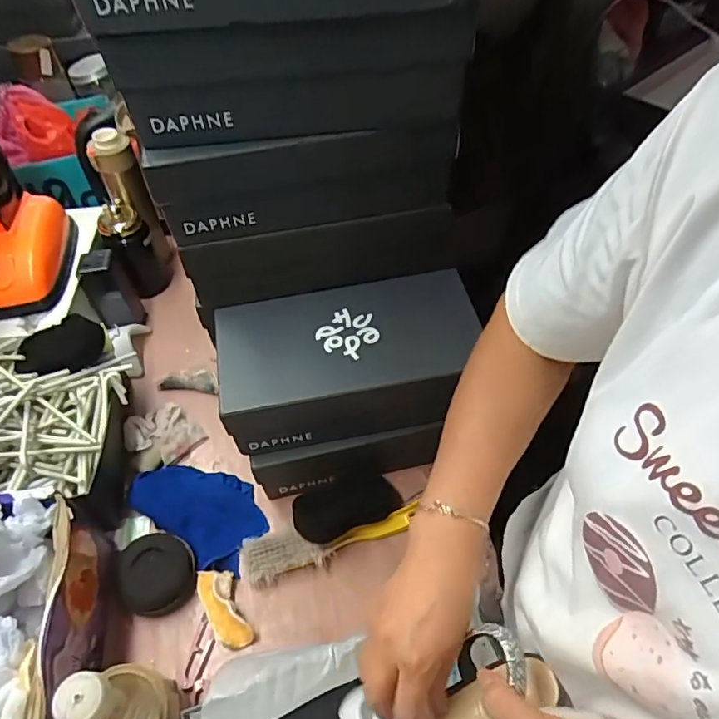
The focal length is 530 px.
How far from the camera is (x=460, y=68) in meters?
0.486

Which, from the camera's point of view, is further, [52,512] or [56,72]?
[56,72]

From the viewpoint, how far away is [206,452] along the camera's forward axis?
71.8 centimetres

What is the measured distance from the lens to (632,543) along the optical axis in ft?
0.841

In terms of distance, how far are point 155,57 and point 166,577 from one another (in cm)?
51.0

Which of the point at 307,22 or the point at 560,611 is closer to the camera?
the point at 560,611

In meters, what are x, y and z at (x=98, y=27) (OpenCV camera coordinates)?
(-0.195, -0.244, 0.415)

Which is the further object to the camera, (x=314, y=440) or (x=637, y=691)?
(x=314, y=440)

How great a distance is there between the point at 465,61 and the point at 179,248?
1.049 ft

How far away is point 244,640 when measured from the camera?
560 mm

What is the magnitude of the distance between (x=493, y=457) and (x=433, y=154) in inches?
12.17

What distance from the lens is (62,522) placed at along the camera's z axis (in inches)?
20.16

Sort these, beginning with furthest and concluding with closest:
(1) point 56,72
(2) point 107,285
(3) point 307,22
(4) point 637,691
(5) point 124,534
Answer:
(1) point 56,72, (2) point 107,285, (5) point 124,534, (3) point 307,22, (4) point 637,691

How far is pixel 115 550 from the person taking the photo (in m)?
0.617

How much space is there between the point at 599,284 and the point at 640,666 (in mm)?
202

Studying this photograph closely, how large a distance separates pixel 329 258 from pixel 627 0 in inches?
32.85

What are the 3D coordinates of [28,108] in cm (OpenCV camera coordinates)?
(-55.1, -41.1, 91.1)

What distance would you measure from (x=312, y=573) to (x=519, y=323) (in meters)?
0.400

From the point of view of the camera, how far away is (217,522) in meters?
0.637

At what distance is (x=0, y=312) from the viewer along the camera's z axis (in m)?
0.721

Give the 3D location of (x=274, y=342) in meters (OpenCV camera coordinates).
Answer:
(-0.096, -0.017, 0.593)

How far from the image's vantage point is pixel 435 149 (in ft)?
1.781

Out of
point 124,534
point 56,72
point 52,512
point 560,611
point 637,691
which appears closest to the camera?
point 637,691
